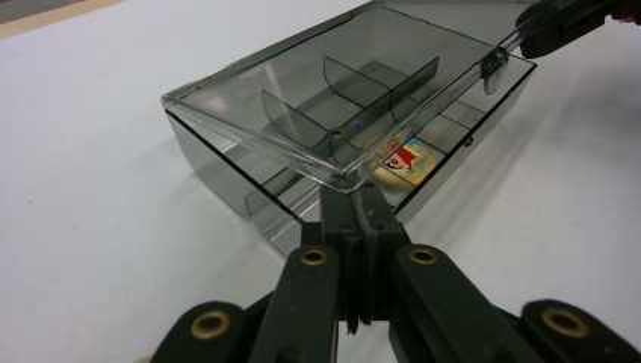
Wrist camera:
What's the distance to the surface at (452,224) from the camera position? Somewhere near 17.7 centimeters.
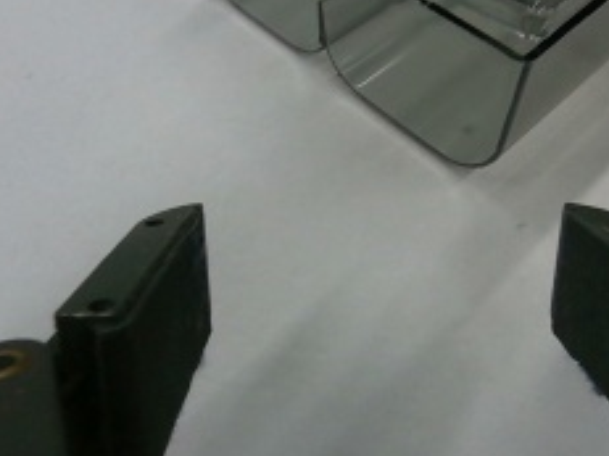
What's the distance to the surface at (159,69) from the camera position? Somewhere near 18.1 centimeters.
